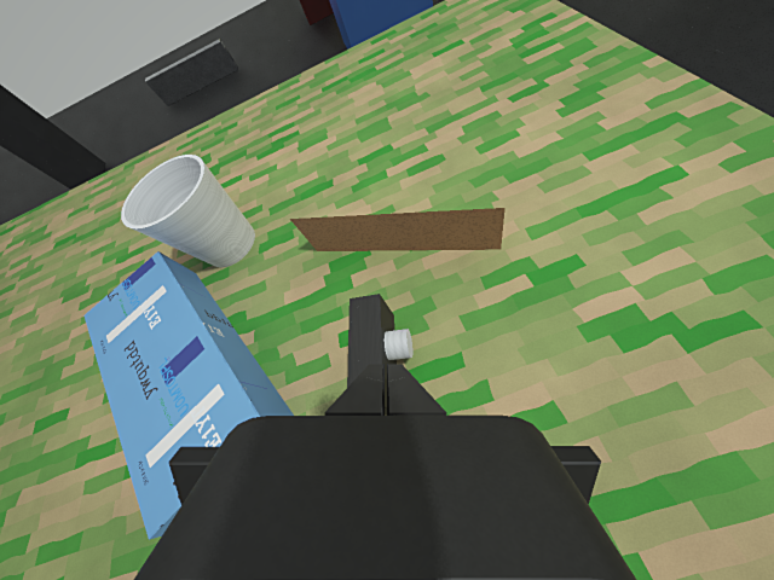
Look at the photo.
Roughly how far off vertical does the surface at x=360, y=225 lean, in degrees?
0
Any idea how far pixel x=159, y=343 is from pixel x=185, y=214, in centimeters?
9.8
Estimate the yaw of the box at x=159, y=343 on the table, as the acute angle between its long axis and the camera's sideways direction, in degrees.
45
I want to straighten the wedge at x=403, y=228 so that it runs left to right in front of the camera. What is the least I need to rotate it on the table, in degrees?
10
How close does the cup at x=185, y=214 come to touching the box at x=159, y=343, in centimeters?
1.1
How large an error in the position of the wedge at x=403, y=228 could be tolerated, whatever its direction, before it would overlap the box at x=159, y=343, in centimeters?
9.7
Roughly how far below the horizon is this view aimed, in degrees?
59
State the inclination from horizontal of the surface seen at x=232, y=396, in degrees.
0
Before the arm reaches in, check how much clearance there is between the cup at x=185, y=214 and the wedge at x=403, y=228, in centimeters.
6.9
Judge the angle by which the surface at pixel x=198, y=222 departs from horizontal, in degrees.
81
